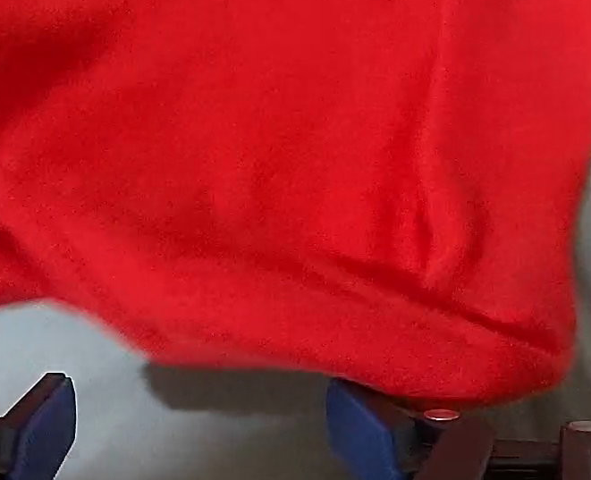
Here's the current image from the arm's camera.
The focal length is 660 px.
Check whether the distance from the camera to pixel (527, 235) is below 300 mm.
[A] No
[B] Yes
B

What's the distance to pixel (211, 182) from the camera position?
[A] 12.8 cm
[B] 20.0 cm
B

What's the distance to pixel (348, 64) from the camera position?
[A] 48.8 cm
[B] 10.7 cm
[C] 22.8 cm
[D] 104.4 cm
C

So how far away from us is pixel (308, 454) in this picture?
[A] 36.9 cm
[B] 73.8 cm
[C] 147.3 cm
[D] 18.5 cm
D

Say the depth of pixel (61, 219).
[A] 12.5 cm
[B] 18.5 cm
B

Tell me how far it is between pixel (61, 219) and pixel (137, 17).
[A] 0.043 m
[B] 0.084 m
B

